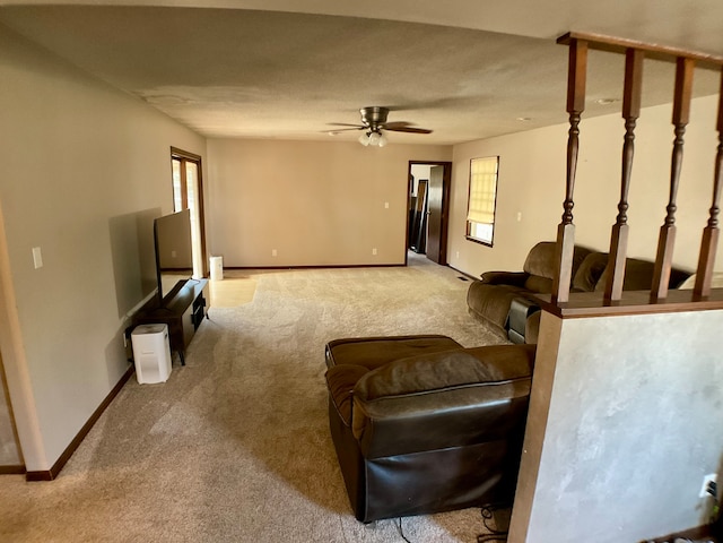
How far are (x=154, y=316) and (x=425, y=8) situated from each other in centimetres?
306

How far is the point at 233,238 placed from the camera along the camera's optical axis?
24.0 ft

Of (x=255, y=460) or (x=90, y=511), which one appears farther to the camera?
(x=255, y=460)

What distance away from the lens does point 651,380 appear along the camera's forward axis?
1616mm

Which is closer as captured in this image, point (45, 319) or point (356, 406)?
point (356, 406)

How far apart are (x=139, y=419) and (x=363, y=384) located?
6.44 ft

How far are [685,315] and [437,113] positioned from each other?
3.15m

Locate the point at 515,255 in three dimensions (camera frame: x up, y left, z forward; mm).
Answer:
(232, -2182, 5773)

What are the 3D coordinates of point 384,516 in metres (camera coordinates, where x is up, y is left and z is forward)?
(-1.11, -0.10, 1.84)

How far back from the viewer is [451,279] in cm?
685

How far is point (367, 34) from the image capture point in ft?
6.64

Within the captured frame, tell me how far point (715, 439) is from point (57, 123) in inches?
146

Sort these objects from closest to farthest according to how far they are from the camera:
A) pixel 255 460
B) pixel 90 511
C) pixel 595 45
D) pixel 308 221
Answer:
1. pixel 595 45
2. pixel 90 511
3. pixel 255 460
4. pixel 308 221

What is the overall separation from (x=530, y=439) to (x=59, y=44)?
119 inches

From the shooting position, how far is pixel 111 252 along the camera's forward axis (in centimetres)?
304

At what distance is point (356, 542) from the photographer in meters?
1.81

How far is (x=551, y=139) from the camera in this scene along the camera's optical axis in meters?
4.92

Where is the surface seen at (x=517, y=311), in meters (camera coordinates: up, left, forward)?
(-0.39, -1.51, 3.94)

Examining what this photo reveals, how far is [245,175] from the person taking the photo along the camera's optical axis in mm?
7141

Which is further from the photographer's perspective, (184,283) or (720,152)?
(184,283)

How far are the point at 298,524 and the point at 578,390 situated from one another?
1382mm

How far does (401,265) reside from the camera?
796 centimetres

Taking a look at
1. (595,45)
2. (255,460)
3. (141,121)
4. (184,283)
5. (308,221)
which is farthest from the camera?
(308,221)
